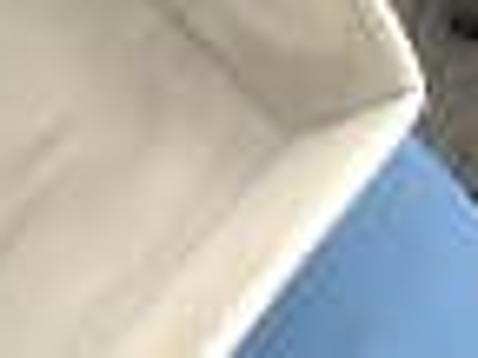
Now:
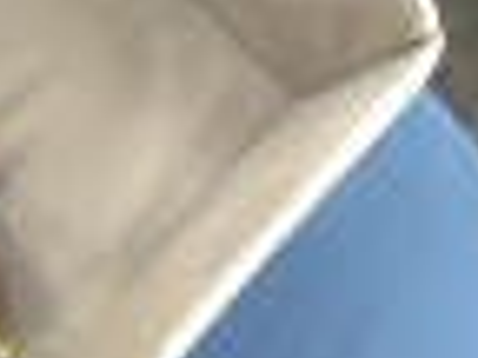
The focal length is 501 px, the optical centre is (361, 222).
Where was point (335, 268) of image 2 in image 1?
[329, 293]
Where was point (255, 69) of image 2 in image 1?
[255, 115]
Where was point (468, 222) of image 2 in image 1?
[444, 246]
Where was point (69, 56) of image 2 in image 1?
[87, 108]
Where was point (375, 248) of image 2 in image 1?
[363, 274]
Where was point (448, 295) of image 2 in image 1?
[430, 313]
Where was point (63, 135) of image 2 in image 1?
[83, 181]
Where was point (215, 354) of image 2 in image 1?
out of view
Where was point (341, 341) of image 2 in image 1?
out of view
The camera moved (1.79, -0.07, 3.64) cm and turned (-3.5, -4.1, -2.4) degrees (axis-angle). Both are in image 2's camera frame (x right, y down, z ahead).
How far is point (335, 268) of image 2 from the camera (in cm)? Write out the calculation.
Same point in image 1: (329, 293)
Lens distortion: small
Without the rotation = (329, 293) rotated by (3.5, 4.1, 2.4) degrees = (363, 261)
Disparity in x = 363 - 335 = 28 px
Pixels from centre = 363 - 361 = 2 px
Depth = (focal length * move right - pixels from centre * move ahead) / disparity = (501 * 1.79 - 2 * 3.64) / 28 = (896.79 - 7.28) / 28 = 889.51 / 28 = 31.8 cm
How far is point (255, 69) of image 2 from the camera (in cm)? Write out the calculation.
Same point in image 1: (255, 115)
Lens distortion: too large to triangulate
Estimated depth ~ 28.3 cm
